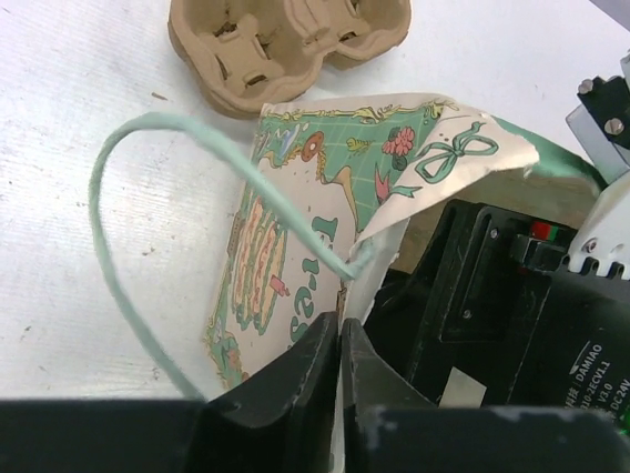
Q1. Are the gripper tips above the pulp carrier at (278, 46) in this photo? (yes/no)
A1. No.

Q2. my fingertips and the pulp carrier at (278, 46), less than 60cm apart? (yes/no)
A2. Yes.

